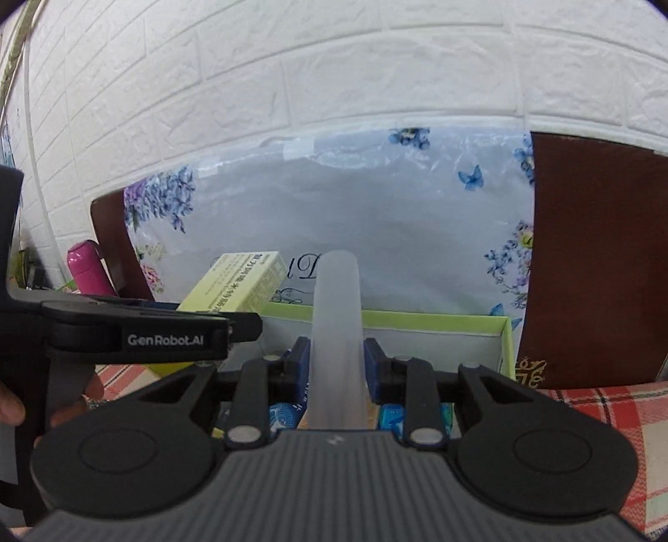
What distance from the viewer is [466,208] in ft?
0.713

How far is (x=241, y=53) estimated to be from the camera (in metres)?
0.241

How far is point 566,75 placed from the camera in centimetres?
15.6

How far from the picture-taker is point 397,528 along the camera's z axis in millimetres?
33

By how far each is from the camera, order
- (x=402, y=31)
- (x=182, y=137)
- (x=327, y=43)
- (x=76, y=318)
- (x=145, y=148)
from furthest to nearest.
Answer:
(x=145, y=148)
(x=182, y=137)
(x=327, y=43)
(x=402, y=31)
(x=76, y=318)

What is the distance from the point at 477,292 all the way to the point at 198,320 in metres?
0.214

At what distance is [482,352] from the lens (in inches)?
9.97

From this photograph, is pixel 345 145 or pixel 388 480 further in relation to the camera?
pixel 345 145

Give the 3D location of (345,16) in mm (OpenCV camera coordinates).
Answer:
(9, -215, 198)

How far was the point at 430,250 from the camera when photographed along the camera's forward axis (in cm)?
24.2

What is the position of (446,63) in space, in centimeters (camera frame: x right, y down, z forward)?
(8.8, -16.2, 19.3)

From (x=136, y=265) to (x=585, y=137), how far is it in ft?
1.854

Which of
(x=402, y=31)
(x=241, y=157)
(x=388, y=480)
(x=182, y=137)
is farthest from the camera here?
(x=182, y=137)

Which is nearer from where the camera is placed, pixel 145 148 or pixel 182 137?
pixel 182 137

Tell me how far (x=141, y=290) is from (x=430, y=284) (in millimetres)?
439

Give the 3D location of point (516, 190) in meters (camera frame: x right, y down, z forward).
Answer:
(0.135, -0.059, 0.197)

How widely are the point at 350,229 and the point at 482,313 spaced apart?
0.452 feet

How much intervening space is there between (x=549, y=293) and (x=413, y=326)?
0.416 ft

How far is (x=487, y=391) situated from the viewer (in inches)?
2.80

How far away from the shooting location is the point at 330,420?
0.111 meters

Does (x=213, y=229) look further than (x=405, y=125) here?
Yes

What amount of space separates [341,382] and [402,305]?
6.52 inches

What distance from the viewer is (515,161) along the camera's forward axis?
0.616 feet
